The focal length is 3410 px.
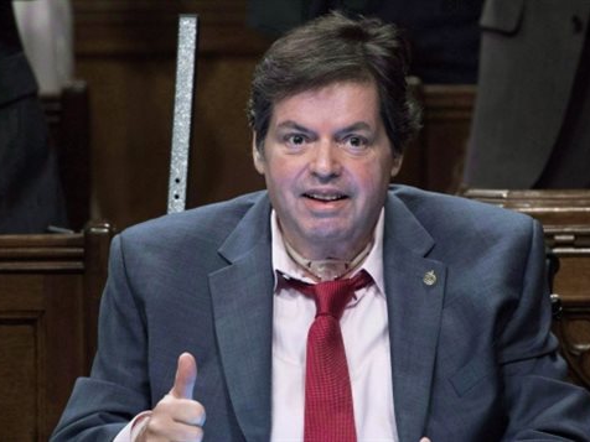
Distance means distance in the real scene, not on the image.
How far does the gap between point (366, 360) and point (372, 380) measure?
5cm

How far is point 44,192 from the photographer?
8.95m

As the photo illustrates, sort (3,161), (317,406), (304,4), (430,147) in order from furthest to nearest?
(430,147), (3,161), (304,4), (317,406)

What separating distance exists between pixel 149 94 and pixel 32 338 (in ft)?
15.5

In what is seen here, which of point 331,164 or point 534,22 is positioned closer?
point 331,164

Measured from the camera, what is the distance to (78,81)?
38.7 ft

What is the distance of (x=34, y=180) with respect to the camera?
8.94 meters

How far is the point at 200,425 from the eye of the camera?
494 cm

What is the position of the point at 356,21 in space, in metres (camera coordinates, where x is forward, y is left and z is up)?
(5.59, -0.10, 0.33)

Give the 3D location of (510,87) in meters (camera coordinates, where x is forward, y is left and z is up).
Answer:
(9.32, -0.59, 0.37)

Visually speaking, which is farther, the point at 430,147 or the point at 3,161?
the point at 430,147

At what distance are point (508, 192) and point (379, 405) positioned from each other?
1892 millimetres

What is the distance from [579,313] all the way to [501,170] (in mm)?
2217

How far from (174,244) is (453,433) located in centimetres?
61

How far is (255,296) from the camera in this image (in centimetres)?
557

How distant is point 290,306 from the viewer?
223 inches

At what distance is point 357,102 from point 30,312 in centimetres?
192

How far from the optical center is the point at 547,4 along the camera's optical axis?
358 inches

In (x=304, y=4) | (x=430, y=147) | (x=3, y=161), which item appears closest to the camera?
(x=304, y=4)

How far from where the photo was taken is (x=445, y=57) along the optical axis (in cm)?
1182

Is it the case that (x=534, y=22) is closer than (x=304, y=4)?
No

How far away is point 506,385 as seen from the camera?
556 centimetres

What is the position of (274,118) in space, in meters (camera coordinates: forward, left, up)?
(5.50, 0.03, 0.17)
